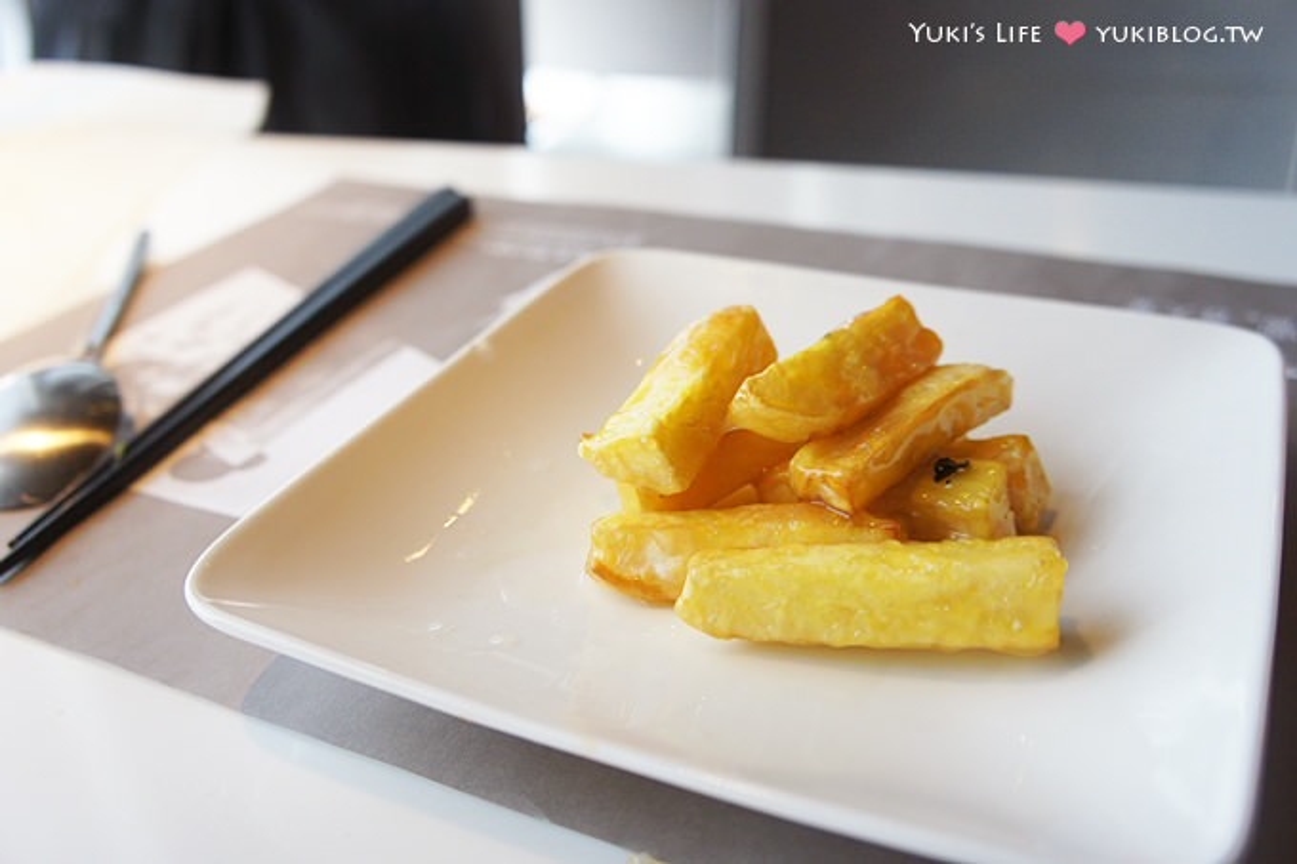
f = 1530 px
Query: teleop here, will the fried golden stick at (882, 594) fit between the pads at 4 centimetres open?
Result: yes
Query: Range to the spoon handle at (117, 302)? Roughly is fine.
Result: 49 centimetres
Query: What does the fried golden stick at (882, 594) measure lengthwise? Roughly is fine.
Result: 7 centimetres
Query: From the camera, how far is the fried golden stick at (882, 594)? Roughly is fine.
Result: 27 centimetres
